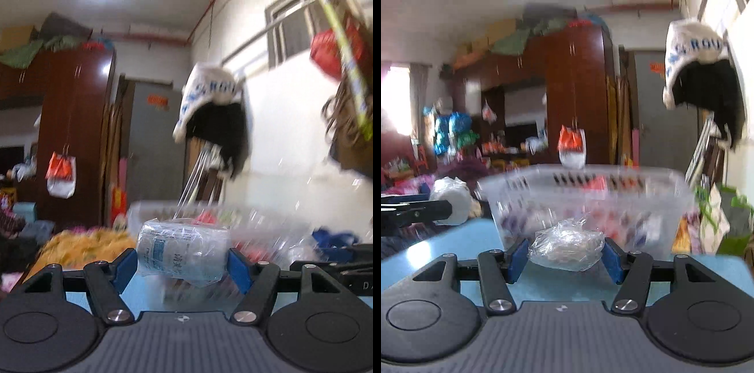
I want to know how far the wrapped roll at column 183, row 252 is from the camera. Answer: About 0.4 feet.
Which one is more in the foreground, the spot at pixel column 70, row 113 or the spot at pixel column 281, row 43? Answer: The spot at pixel column 281, row 43.
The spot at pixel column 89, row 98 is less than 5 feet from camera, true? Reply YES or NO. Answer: NO.
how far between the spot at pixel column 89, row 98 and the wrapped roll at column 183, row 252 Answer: About 8.3 feet.
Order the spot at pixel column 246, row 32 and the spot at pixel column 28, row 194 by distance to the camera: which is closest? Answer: The spot at pixel column 246, row 32.
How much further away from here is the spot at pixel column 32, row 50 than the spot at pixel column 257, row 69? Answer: About 1.5 feet.
